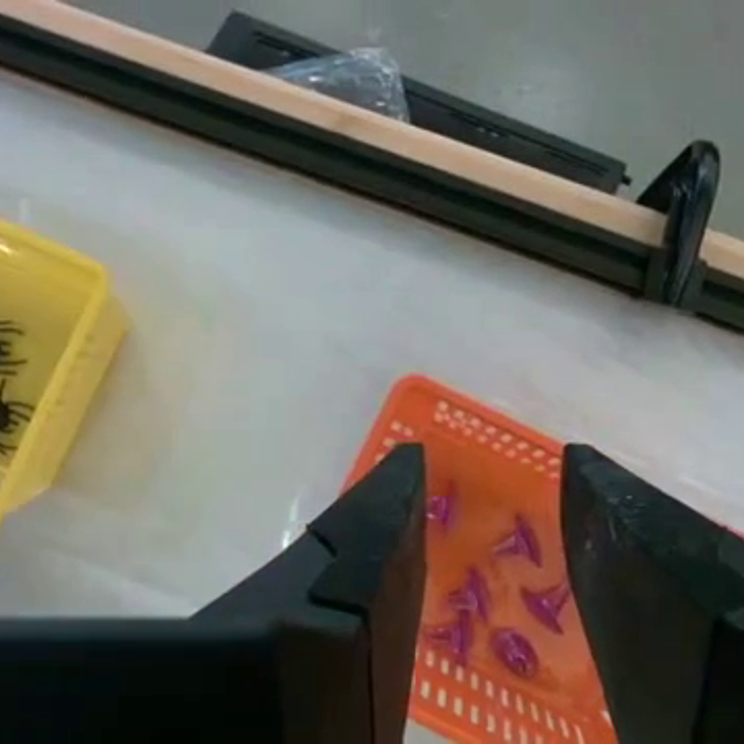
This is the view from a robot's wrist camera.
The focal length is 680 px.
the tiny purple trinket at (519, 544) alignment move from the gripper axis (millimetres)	right by 23 and down by 124
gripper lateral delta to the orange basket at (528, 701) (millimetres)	right by 25
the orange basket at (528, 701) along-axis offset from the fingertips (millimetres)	125
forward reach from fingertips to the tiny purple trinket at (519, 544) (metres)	0.159
